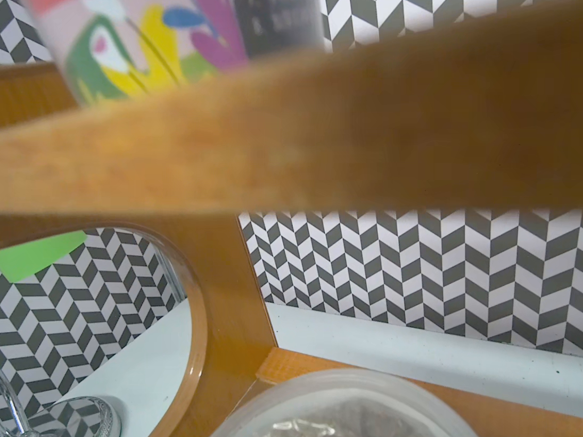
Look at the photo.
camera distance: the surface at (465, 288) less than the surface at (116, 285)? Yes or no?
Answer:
yes
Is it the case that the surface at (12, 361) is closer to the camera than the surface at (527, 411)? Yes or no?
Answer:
no
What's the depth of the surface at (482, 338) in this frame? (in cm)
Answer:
39.1 cm
